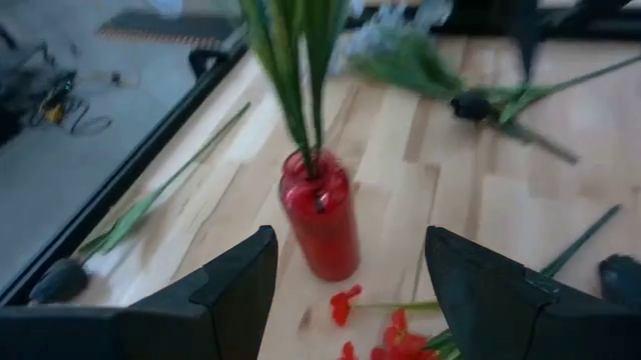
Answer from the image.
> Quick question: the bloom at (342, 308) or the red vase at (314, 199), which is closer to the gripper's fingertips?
the red vase
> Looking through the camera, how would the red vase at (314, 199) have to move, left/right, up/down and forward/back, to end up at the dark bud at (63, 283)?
left: 0.241 m, down: 0.085 m and forward: 0.096 m
